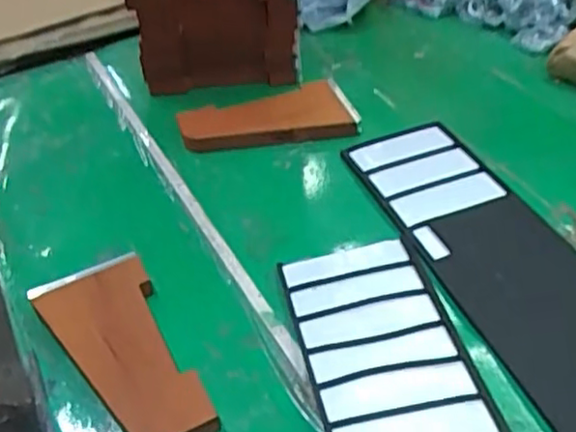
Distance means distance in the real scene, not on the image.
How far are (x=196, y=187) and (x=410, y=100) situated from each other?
241mm

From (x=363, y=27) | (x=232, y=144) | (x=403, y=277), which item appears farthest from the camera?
(x=363, y=27)

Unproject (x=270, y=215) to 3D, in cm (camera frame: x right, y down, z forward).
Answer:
(-1.5, -0.1, 53.7)

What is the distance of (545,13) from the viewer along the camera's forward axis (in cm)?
72.3

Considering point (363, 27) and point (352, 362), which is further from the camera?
point (363, 27)

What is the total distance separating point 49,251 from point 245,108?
21.3 cm

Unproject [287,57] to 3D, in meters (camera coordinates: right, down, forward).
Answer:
(-0.001, -0.151, 0.632)

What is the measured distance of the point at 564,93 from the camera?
24.85 inches

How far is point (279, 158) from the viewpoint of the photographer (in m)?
0.585

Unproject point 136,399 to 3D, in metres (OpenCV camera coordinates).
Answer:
(-0.090, 0.109, 0.395)

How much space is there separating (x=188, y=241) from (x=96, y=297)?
86 millimetres

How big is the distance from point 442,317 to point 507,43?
0.396 meters

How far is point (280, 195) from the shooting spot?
55.3cm

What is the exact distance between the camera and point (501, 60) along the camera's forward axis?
68.9 centimetres

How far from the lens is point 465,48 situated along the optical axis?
72.4 centimetres

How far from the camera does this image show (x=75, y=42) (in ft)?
2.586

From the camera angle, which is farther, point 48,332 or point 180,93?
point 180,93

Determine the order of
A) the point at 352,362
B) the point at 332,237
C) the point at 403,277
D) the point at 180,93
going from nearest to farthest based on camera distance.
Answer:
1. the point at 352,362
2. the point at 403,277
3. the point at 332,237
4. the point at 180,93

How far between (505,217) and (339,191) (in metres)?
0.136

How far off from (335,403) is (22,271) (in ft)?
0.853

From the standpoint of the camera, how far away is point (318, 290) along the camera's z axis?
457 mm

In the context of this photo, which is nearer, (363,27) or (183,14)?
(183,14)

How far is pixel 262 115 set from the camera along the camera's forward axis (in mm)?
605
